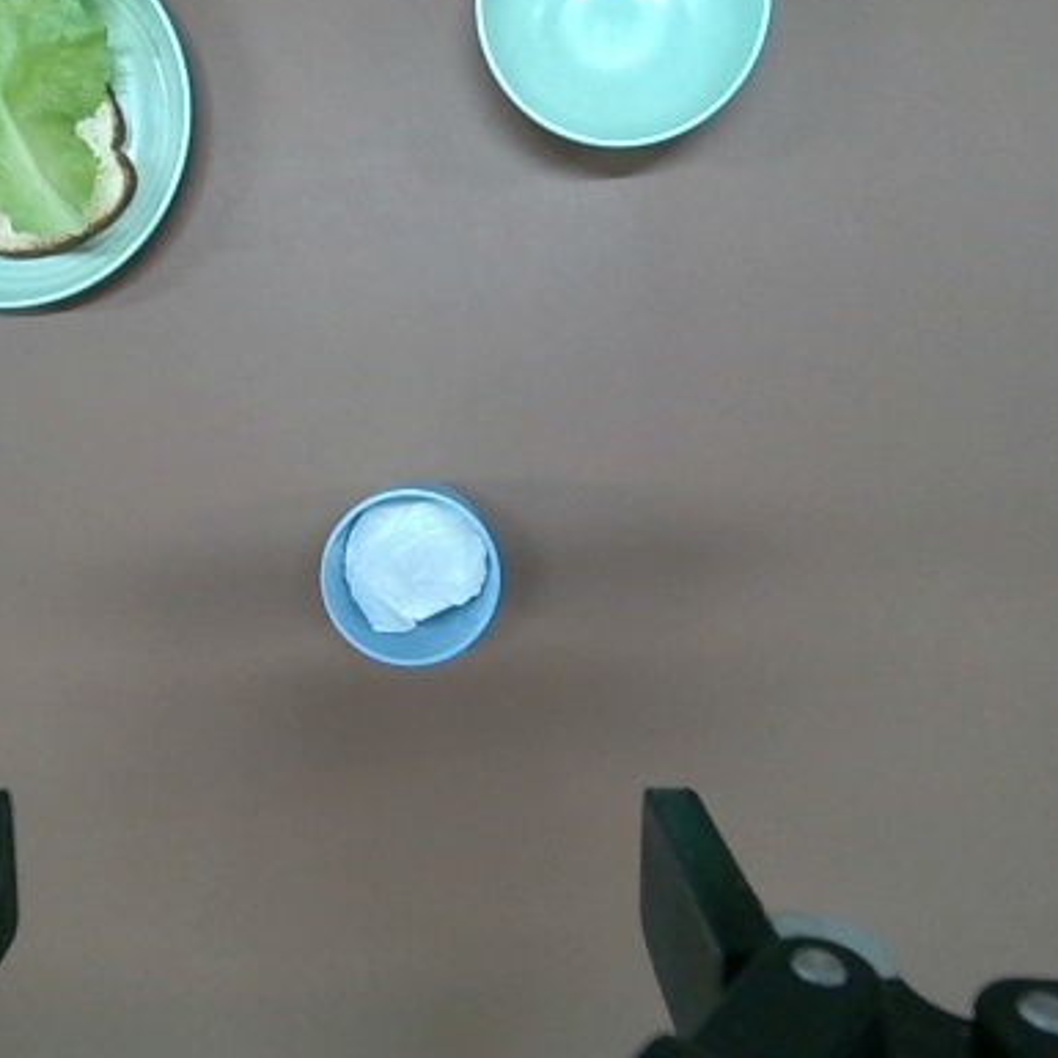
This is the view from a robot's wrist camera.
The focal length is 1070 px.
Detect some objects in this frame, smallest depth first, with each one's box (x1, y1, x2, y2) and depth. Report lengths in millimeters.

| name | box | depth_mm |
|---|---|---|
| small blue bowl | [319, 484, 500, 668] | 499 |
| white crumpled paper | [344, 500, 486, 632] | 510 |

